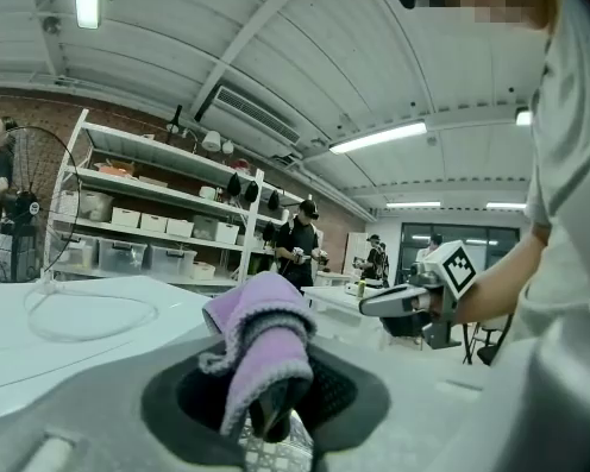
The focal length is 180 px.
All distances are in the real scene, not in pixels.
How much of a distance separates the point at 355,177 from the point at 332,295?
10.798 ft

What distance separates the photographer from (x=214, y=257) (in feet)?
7.68

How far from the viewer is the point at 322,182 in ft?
11.70

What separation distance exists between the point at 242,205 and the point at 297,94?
5.127ft

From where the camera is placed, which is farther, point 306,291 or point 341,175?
point 341,175

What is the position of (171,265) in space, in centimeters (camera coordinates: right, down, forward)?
(-116.1, 28.0, 144.0)

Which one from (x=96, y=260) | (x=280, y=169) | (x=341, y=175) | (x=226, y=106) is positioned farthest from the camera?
(x=341, y=175)

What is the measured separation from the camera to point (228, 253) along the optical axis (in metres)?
2.46

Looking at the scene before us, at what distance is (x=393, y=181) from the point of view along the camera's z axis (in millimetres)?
3823

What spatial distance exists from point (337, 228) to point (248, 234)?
10.163 feet

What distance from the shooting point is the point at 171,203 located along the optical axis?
74.51 inches

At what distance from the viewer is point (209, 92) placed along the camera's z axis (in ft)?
5.35

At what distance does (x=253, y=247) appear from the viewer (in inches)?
86.68

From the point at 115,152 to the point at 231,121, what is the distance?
1479 millimetres

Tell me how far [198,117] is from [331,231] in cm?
367.7

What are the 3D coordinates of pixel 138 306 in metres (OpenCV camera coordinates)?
(-0.259, 0.119, 0.219)

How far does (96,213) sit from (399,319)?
1944 millimetres

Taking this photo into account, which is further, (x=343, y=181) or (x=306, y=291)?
(x=343, y=181)

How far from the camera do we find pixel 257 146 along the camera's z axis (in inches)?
103.22

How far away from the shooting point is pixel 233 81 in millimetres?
1676

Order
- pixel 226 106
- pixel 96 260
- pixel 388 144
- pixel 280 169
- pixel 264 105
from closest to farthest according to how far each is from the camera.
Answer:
1. pixel 96 260
2. pixel 226 106
3. pixel 264 105
4. pixel 388 144
5. pixel 280 169

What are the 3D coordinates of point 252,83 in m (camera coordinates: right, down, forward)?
(-0.391, -1.682, 1.608)
